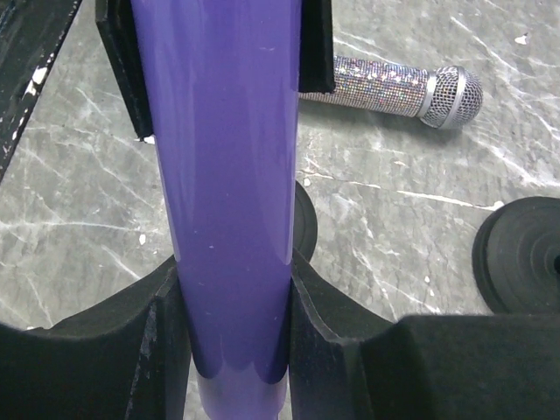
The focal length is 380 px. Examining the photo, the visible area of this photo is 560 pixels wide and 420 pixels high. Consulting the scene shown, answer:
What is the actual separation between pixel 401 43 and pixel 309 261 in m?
0.232

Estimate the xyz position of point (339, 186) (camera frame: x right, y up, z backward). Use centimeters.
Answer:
(5.0, 1.9, -32.2)

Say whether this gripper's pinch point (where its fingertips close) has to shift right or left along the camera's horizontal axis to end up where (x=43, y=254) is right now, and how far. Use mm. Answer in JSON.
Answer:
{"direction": "left", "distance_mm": 173}

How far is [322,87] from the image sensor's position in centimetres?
9.9

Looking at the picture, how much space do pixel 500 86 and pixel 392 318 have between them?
9.43 inches

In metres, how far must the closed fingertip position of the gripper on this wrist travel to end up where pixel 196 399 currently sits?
0.174

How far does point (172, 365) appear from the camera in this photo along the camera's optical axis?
0.098 meters

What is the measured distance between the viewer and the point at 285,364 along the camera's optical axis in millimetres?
119

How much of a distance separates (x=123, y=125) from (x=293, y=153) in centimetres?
28.4

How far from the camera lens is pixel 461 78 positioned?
0.301 metres

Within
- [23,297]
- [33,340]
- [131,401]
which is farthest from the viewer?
[23,297]

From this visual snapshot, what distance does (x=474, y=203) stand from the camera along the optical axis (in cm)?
32.5

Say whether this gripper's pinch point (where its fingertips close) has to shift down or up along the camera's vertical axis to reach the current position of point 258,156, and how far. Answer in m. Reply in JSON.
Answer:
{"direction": "up", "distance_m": 0.030}

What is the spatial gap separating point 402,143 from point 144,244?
234mm

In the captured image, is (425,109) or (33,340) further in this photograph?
(425,109)

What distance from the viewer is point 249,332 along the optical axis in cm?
10.4

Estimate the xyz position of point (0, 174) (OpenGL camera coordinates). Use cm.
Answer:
(-23.9, 3.0, -30.7)

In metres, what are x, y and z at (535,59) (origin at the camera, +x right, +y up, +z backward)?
(0.242, 0.142, -0.373)

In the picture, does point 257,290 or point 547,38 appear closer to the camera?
point 257,290

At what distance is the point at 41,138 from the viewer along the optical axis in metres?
0.319

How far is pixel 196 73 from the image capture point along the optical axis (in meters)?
0.072

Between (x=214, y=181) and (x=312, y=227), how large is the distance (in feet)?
0.741

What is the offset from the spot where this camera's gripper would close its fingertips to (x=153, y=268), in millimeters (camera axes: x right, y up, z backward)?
(-84, -28, -144)

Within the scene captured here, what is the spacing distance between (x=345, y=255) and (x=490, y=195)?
0.135 m

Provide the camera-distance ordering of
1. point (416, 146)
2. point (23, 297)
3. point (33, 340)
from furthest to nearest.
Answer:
point (416, 146)
point (23, 297)
point (33, 340)

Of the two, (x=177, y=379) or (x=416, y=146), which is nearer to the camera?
(x=177, y=379)

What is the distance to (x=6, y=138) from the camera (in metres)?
0.316
